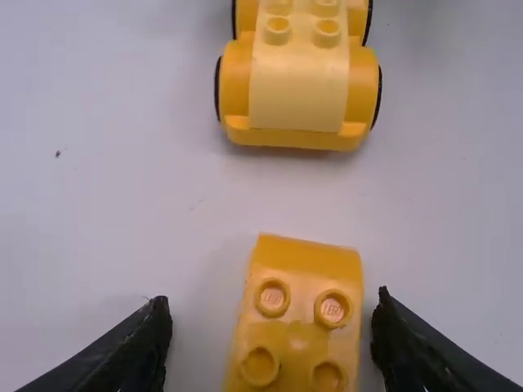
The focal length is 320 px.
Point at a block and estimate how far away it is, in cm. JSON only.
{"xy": [300, 348], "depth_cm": 7.8}
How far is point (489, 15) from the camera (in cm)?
17.4
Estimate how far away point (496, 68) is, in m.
0.154
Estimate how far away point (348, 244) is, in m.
0.114
